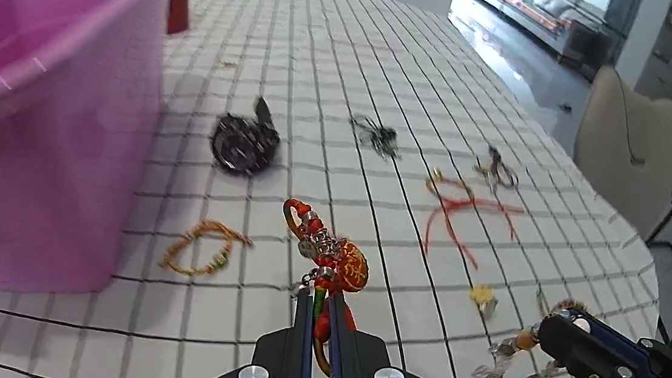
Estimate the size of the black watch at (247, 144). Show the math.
True size ≈ 6.2 cm
Edge pixels: (232, 113), (260, 172)
Apparent size = √((260 − 232)² + (172 − 113)²) = 65 px
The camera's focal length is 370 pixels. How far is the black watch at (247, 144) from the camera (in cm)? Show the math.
Distance from the camera = focal length × true size ÷ apparent size = 370 × 6.2 ÷ 65 = 35.3 cm
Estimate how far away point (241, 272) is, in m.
0.28
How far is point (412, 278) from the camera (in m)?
0.30
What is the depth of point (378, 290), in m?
0.29
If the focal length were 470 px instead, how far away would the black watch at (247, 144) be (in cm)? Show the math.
Distance from the camera = focal length × true size ÷ apparent size = 470 × 6.2 ÷ 65 = 44.8 cm
